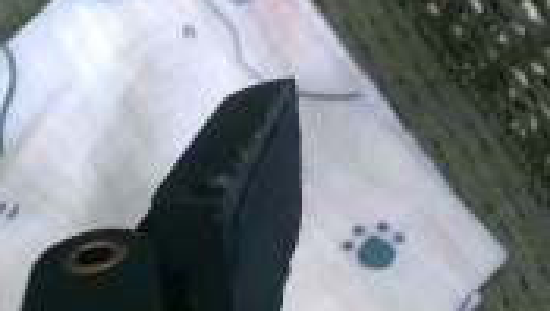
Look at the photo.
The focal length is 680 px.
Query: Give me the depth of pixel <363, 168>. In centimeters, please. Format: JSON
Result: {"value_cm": 20.9}
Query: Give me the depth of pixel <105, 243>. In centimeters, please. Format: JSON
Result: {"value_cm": 7.6}
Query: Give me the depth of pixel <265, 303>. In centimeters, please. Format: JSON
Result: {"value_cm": 8.7}
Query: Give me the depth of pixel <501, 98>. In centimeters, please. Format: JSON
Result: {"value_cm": 22.2}
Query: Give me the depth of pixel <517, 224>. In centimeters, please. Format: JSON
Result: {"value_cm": 22.9}
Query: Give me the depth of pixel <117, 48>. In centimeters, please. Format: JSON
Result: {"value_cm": 21.1}
